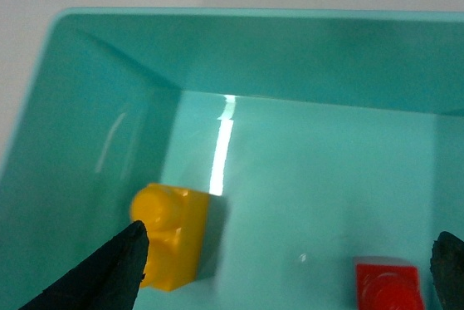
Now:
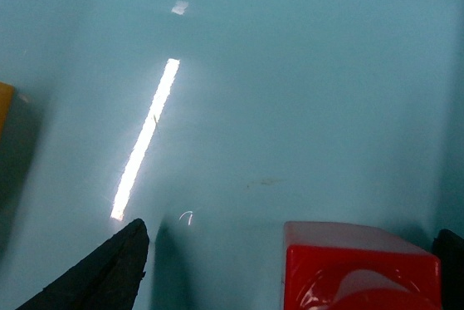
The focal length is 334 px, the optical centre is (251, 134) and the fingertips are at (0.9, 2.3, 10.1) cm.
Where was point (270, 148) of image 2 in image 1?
[341, 218]
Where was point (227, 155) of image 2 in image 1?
[320, 223]
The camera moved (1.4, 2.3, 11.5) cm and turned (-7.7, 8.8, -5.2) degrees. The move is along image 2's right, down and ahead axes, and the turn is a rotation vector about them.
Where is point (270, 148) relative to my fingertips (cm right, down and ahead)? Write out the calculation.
Match in image 1: (341, 218)
Lens distortion: small
Without the rotation = (341, 218) rotated by (7.7, -8.8, 5.2) degrees = (281, 175)
Disparity in y = 175 - 148 = 27 px
Pixels from centre = 175 - 134 = 41 px
Depth = (focal length · move down - pixels from centre · move ahead) / disparity = (334 · 2.3 - 41 · 11.5) / 27 = (768.2 - 471.5) / 27 = 296.7 / 27 = 11.0 cm
Right of the camera = (x - centre x) · depth / focal length = (270 - 251) · 11.0 / 334 = 0.6 cm
Down from the camera = (y - centre y) · depth / focal length = (148 - 134) · 11.0 / 334 = 0.5 cm
From the fingertips = (right, down, depth) - fingertips = (0.6, 0.5, 11.0) - (0.9, 2.3, 10.1) = (-0.3, -1.8, 0.9) cm
If I closed now, would that point be between the fingertips? no
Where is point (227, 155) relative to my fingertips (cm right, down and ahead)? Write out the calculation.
Match in image 1: (320, 223)
Lens distortion: small
Without the rotation = (320, 223) rotated by (7.7, -8.8, 5.2) degrees = (261, 178)
Disparity in x = 261 - 227 = 34 px
Pixels from centre = 261 - 251 = 10 px
Depth = (focal length · move right - pixels from centre · move ahead) / disparity = (334 · 1.4 - 10 · 11.5) / 34 = (467.6 - 115) / 34 = 352.6 / 34 = 10.4 cm
Right of the camera = (x - centre x) · depth / focal length = (227 - 251) · 10.4 / 334 = -0.7 cm
Down from the camera = (y - centre y) · depth / focal length = (155 - 134) · 10.4 / 334 = 0.7 cm
From the fingertips = (right, down, depth) - fingertips = (-0.7, 0.7, 10.4) - (0.9, 2.3, 10.1) = (-1.6, -1.6, 0.3) cm
If I closed now, would that point be between the fingertips? maybe
